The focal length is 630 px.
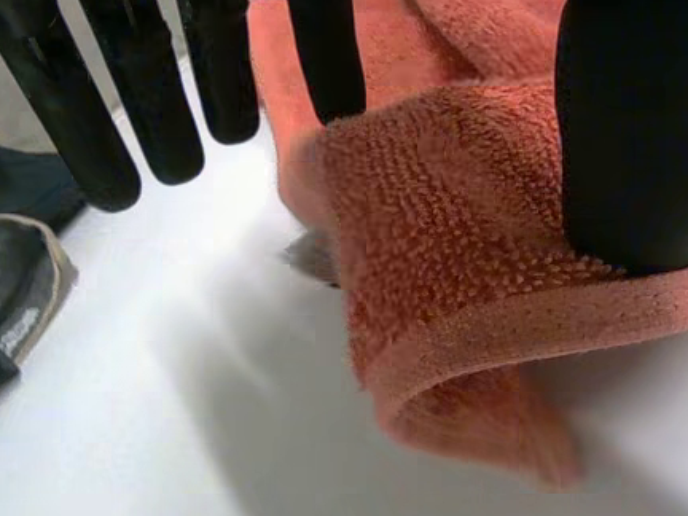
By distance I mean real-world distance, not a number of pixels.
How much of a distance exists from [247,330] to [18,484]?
103mm

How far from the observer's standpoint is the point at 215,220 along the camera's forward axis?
29.6 centimetres

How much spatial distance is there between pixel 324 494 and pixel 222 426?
0.163ft

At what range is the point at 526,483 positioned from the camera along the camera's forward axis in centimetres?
13.2

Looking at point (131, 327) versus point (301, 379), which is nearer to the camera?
point (301, 379)

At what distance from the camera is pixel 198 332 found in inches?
9.27

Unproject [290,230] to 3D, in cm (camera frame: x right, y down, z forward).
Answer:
(-2.2, -1.1, 25.5)

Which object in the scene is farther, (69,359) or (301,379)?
(69,359)

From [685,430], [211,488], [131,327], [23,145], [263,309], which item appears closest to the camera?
[685,430]

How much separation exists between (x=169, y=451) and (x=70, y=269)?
0.570ft

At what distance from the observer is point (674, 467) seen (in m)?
0.12

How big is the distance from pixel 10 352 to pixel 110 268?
2.47 inches

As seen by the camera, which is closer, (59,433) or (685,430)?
(685,430)

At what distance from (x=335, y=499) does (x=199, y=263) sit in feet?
0.49

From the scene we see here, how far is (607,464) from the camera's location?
127mm

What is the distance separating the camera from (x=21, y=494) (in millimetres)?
216

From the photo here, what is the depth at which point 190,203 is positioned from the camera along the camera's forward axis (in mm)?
327

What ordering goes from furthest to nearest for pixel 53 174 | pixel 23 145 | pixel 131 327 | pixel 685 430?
1. pixel 23 145
2. pixel 53 174
3. pixel 131 327
4. pixel 685 430

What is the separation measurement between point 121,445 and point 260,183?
5.50 inches

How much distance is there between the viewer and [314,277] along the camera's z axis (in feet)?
0.72

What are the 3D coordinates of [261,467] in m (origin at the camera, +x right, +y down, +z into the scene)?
(-0.023, 0.057, 0.169)

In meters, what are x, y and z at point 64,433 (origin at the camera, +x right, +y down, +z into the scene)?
(-0.106, 0.067, 0.230)

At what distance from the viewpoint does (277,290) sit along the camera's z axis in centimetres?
22.9
